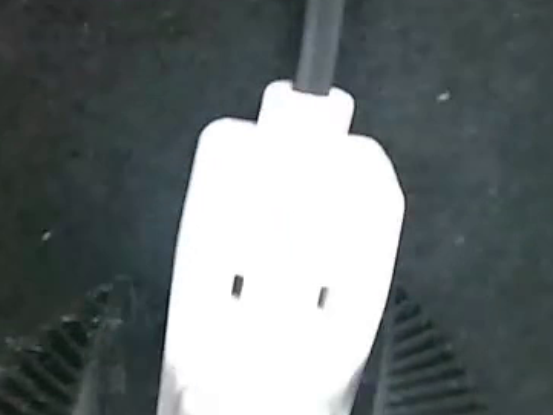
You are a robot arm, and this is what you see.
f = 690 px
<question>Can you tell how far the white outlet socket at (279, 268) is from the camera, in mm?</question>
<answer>100 mm</answer>
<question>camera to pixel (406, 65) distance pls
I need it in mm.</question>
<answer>106 mm</answer>
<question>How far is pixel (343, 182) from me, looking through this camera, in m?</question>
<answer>0.10 m</answer>
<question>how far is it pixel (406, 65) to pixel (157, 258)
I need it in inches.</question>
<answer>2 in</answer>
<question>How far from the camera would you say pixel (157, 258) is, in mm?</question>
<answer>116 mm</answer>
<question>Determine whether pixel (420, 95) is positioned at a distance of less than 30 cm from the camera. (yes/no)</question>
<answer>yes</answer>
